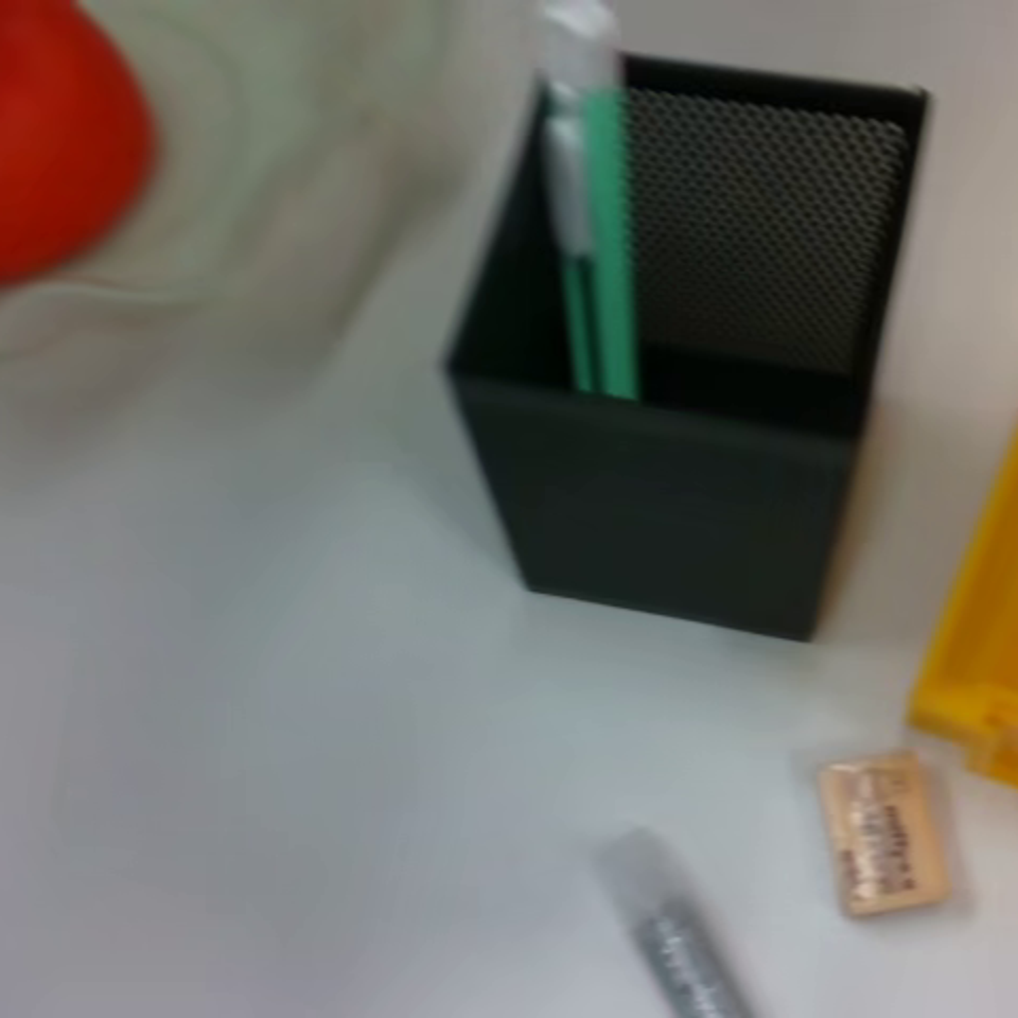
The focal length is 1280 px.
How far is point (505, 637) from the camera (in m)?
0.31
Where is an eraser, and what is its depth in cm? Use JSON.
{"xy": [883, 830], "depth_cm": 27.3}
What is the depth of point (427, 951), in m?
0.28
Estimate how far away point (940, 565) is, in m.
0.31
